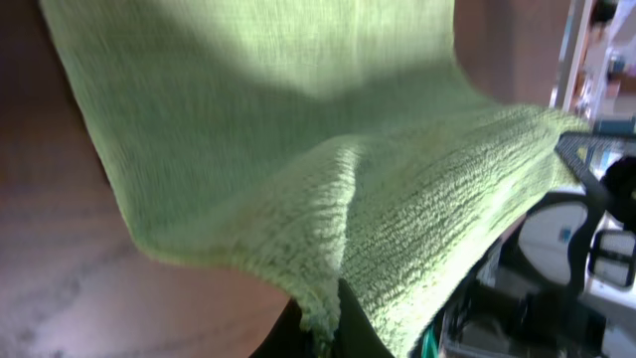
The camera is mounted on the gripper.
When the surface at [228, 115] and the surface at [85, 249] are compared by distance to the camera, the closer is the surface at [85, 249].
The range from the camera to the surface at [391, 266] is twelve centimetres.
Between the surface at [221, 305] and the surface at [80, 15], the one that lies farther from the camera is the surface at [221, 305].
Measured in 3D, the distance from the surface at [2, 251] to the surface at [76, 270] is two centimetres.
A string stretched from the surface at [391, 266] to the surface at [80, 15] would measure fourteen centimetres.
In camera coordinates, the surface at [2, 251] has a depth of eleven centimetres.
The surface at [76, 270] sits twelve centimetres from the camera.
